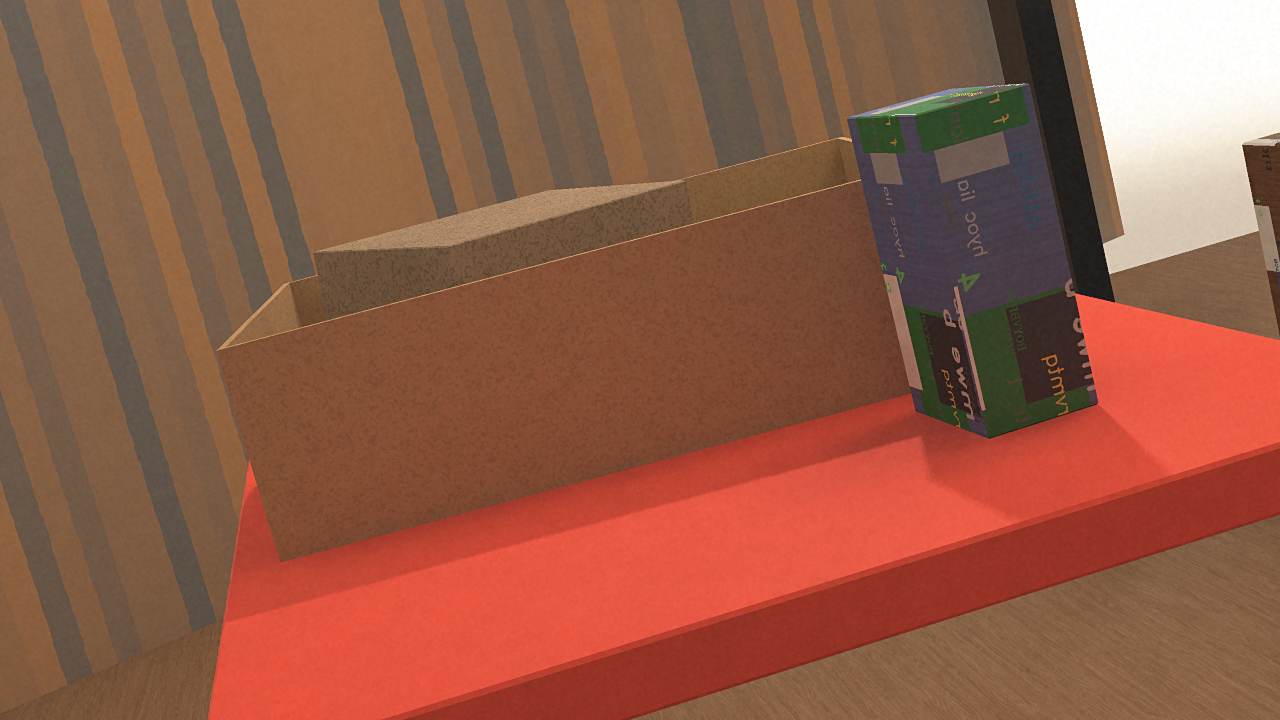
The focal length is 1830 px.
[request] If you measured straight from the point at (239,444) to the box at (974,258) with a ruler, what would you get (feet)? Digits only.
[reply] 12
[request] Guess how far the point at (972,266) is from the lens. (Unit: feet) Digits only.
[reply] 3
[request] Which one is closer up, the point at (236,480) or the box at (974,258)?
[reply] box at (974,258)
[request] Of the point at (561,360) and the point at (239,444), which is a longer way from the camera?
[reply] point at (239,444)
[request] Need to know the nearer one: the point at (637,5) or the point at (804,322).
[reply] point at (804,322)
